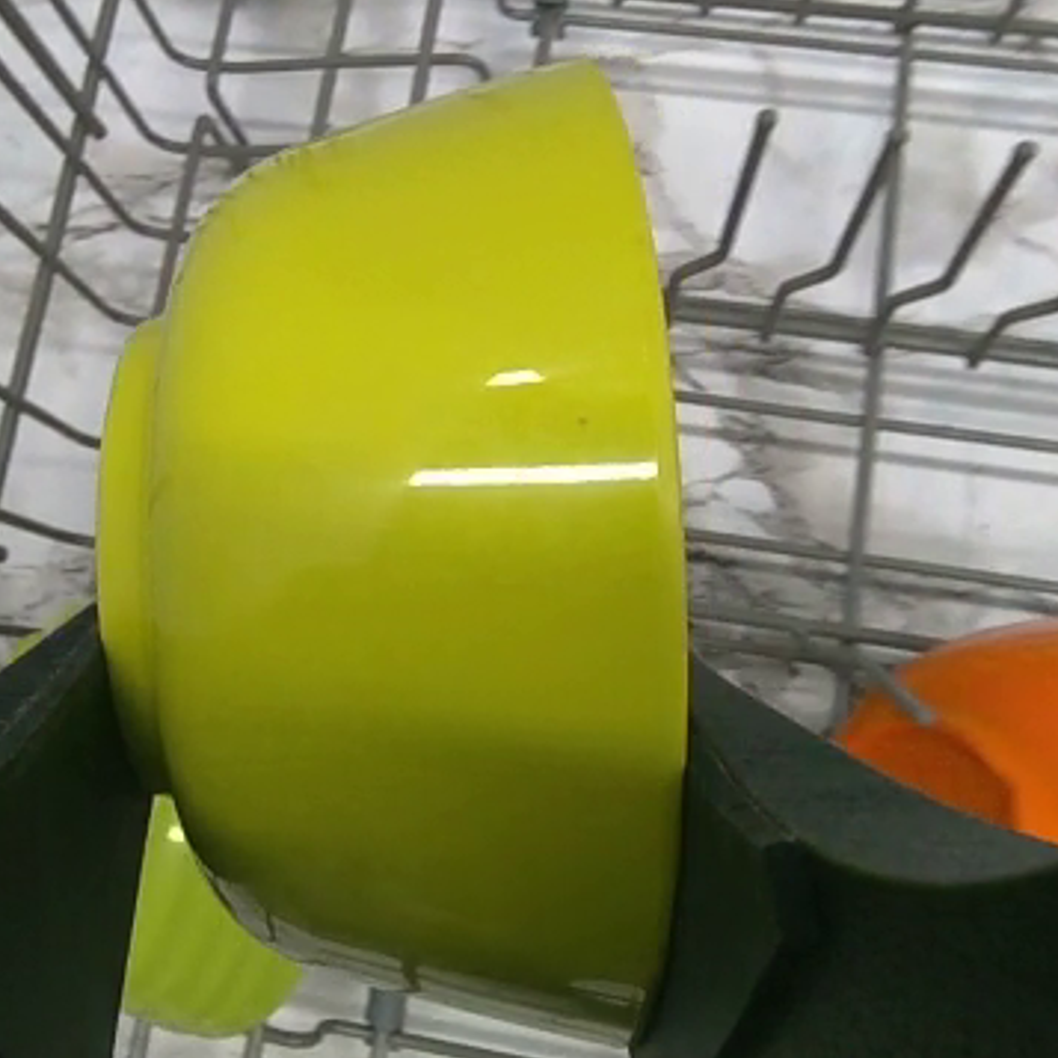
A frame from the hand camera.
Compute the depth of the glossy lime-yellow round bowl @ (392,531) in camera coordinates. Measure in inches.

3.6

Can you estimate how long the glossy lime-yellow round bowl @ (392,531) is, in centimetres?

8.3

